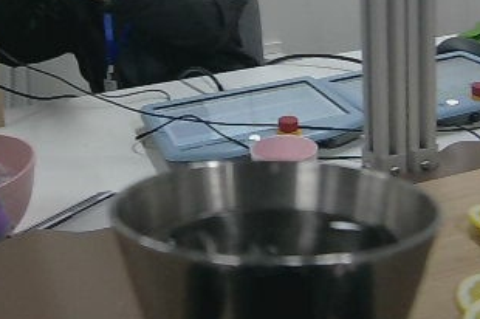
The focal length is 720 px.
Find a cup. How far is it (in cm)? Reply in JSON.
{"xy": [256, 316], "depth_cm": 21.2}
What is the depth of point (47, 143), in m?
1.115
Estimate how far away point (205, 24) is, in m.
1.400
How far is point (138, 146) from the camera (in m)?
1.075
